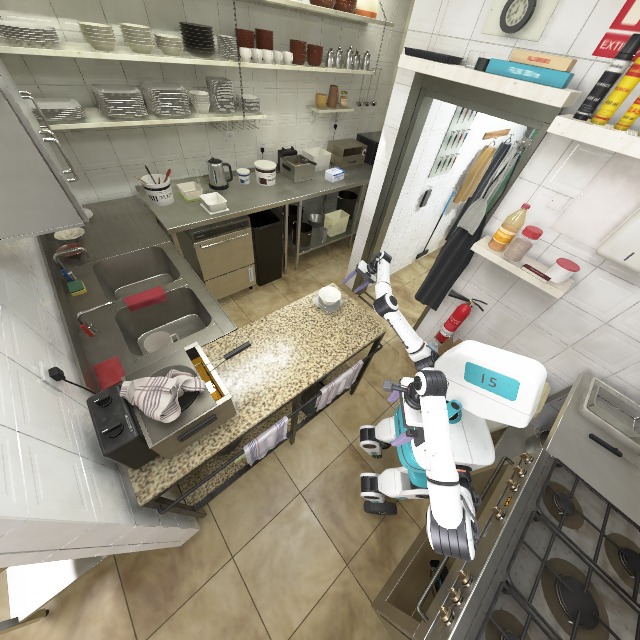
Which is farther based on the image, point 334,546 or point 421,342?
point 334,546

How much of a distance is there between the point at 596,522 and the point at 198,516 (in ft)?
6.202

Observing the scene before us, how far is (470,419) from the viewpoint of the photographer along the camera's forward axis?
85.9cm

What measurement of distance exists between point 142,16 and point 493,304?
3048mm

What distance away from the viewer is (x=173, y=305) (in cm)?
160.1

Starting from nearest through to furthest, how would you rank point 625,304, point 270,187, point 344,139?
point 625,304 → point 270,187 → point 344,139

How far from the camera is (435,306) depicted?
220.6cm

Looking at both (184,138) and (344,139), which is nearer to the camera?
(184,138)

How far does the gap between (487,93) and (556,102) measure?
43.0 cm

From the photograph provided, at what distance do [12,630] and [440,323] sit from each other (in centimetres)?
303.0

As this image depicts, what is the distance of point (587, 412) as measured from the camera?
4.472 ft

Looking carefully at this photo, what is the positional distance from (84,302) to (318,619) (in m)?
2.134

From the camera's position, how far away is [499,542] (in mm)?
926

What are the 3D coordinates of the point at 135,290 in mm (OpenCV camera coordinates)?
(-1318, -211, 1803)

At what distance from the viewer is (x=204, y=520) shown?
5.085 ft

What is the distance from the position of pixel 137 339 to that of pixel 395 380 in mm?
2031

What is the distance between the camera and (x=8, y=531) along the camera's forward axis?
473mm

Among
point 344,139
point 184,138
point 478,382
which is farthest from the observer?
point 344,139

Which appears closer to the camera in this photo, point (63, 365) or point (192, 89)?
point (63, 365)

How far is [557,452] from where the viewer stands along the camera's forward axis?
1248mm

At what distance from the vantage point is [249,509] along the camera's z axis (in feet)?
5.281

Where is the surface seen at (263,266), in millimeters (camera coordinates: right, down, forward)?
(-614, -582, 2744)

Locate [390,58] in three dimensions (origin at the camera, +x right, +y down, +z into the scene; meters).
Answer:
(0.812, -3.012, 2.907)
